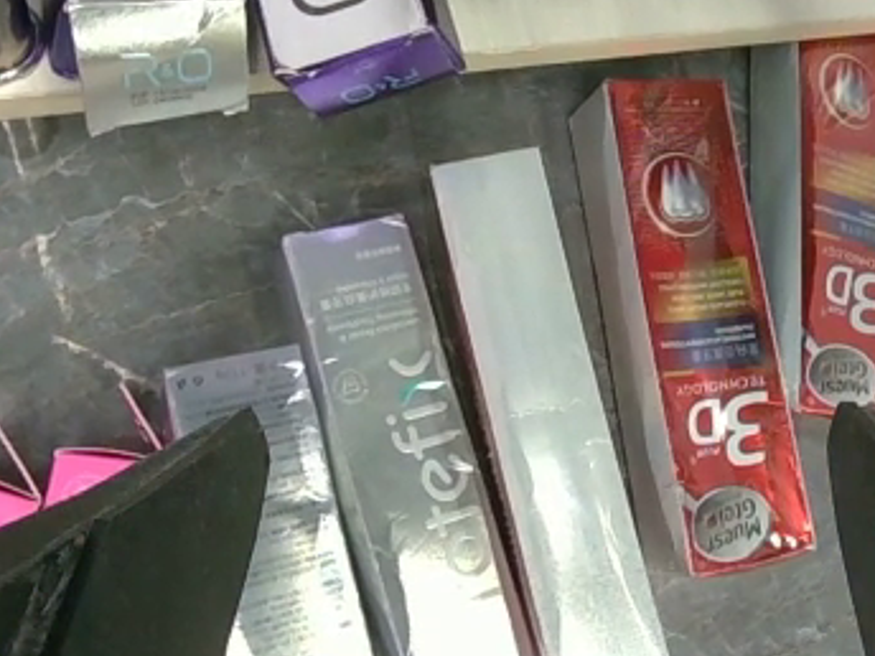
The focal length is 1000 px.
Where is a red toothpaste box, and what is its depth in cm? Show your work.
Location: (713, 461)
Edges: (637, 82), (735, 570)
Apparent size = sqrt((735 - 637)^2 + (570 - 82)^2) = 498 px
Actual size: about 19.4 cm
Depth = focal length * actual size / apparent size = 1000 * 19.4 / 498 = 39.0 cm
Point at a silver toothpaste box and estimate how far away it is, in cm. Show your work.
Location: (415, 499)
Edges: (337, 487), (475, 451)
Apparent size = sqrt((475 - 337)^2 + (487 - 451)^2) = 143 px
Actual size: about 4.8 cm
Depth = focal length * actual size / apparent size = 1000 * 4.8 / 143 = 33.6 cm
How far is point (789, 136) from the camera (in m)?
0.427
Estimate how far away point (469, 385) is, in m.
0.366
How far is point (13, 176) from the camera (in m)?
0.346
